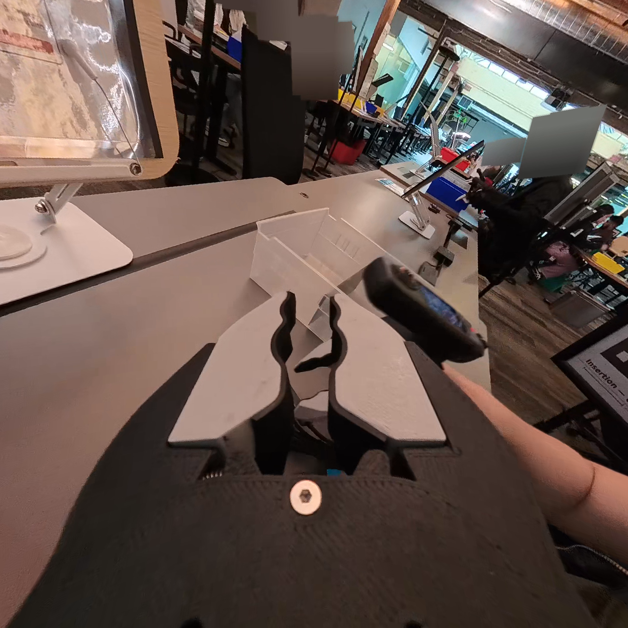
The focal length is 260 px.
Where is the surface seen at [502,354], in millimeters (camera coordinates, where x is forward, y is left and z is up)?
(2180, -1560, -332)

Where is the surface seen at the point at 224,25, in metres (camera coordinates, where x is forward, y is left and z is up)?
(2.135, 0.725, 2.336)

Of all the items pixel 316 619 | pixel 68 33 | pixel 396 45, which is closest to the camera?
pixel 316 619

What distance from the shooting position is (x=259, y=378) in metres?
0.080

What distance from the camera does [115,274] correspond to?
1.130 ft

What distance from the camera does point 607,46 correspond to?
3.582 m

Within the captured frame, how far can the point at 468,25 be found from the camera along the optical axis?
424.9cm

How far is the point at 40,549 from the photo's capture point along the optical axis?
17.6 cm

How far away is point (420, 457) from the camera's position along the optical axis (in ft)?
0.198

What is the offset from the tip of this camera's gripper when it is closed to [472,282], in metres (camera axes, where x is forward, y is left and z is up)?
(0.863, -0.605, 0.110)

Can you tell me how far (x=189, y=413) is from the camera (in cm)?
6.9

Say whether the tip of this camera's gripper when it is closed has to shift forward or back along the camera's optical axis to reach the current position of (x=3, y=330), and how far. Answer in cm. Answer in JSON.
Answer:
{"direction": "forward", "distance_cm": 10.6}

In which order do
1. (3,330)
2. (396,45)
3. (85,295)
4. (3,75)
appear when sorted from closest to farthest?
(3,75), (3,330), (85,295), (396,45)

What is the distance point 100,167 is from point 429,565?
1.134 ft

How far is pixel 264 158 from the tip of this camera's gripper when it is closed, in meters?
0.971

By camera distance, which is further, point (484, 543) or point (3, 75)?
point (3, 75)

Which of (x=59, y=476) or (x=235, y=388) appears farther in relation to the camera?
(x=59, y=476)

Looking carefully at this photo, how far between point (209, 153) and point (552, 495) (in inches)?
114.01

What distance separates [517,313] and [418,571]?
12.103 feet

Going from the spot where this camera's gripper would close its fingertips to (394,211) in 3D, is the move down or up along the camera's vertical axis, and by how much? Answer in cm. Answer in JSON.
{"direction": "up", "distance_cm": 47.1}

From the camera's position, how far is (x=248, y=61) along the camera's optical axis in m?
0.723

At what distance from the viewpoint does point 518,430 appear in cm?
31.2

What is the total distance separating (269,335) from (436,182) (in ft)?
6.791

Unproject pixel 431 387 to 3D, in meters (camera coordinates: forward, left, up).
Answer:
(0.077, -0.034, -0.021)

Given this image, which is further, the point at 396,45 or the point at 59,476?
the point at 396,45

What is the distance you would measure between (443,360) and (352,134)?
501.0 centimetres

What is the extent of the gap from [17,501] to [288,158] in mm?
1190
